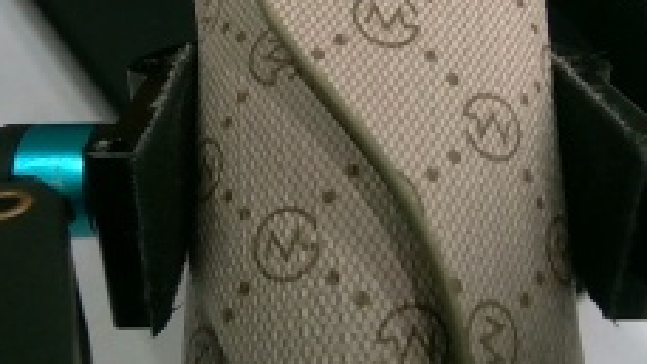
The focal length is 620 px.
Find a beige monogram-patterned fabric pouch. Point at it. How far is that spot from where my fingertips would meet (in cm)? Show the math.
Where the fingertips would meet: pixel (361, 159), depth ~ 11.2 cm
Beige monogram-patterned fabric pouch: pixel (382, 331), depth ~ 7.7 cm
Forward = object depth - fingertip depth = 7.7 - 11.2 = -3.5 cm
Right of the fingertips ~ 0.0 cm
Down from the fingertips ~ 1.9 cm
Straight-line distance = sqrt(forward**2 + right**2 + down**2) = sqrt((-3.5)**2 + 0.0**2 + 1.9**2) = 4.0 cm
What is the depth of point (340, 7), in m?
0.09
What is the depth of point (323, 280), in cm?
7.9
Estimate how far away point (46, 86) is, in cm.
18.8
